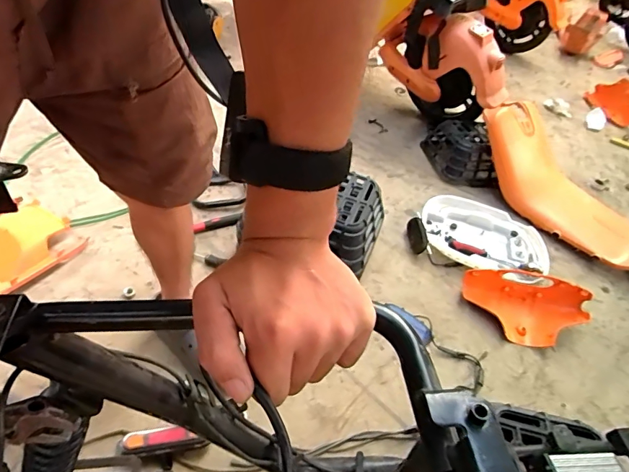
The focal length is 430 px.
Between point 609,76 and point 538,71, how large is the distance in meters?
0.29

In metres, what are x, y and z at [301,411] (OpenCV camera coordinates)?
(-0.027, 0.342, 0.836)

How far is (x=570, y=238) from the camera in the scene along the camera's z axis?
49.71 inches

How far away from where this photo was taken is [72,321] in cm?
25.0

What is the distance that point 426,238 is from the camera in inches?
45.91

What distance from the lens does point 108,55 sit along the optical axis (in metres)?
0.41

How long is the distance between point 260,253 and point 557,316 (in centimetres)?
103.6

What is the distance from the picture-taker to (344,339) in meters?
0.24

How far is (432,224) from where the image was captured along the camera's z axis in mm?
1242

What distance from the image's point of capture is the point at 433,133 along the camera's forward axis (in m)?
1.48

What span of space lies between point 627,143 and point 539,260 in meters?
0.79

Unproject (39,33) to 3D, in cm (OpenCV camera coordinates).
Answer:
(-22.8, -16.7, 34.9)

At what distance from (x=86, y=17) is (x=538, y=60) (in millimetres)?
2239

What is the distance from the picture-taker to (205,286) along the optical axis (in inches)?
9.07

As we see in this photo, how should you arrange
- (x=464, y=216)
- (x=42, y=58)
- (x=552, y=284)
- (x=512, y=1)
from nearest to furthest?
(x=42, y=58), (x=552, y=284), (x=464, y=216), (x=512, y=1)

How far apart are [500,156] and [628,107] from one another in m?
0.67

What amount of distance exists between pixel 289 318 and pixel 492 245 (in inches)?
44.44

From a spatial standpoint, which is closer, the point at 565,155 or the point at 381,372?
the point at 381,372

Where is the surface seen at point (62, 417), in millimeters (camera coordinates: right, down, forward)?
(-171, 123, 282)

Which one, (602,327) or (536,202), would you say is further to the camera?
(536,202)

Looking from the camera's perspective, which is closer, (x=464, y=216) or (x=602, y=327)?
(x=602, y=327)

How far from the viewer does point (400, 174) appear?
56.07 inches

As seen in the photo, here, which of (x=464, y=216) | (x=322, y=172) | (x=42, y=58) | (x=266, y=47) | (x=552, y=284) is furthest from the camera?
(x=464, y=216)
